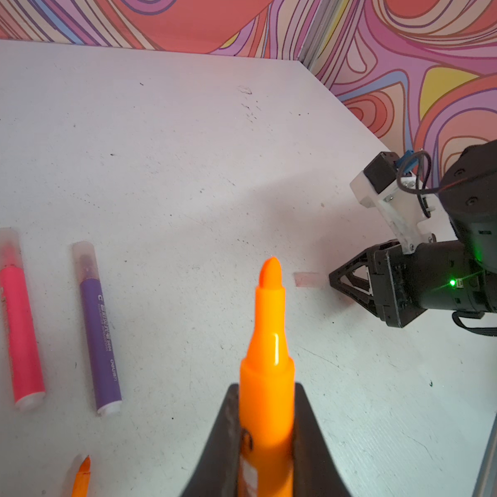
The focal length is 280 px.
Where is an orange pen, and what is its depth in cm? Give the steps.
Pixel: (271, 382)
Edges: (240, 376), (294, 377)
Size in the image = sqrt((294 - 240)^2 + (377 - 376)^2) = 54 px
Physical size ≈ 1.4 cm
Distance = focal length * physical size / size in the image = 280 * 1.4 / 54 = 7.3 cm
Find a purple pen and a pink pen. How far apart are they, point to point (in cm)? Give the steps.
Purple pen: pixel (97, 328), depth ≈ 21.2 cm
Pink pen: pixel (17, 316), depth ≈ 19.7 cm
Difference across the image ≈ 5.0 cm
Depth difference = 21.2 - 19.7 = 1.5 cm
Total distance = sqrt(difference across the image^2 + depth difference^2) = sqrt(5.0^2 + 1.5^2) = 5.2 cm
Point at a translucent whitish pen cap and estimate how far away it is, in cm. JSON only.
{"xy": [83, 254], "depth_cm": 24.6}
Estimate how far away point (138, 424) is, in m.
0.198
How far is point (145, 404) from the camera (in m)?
0.206
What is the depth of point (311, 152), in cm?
49.8
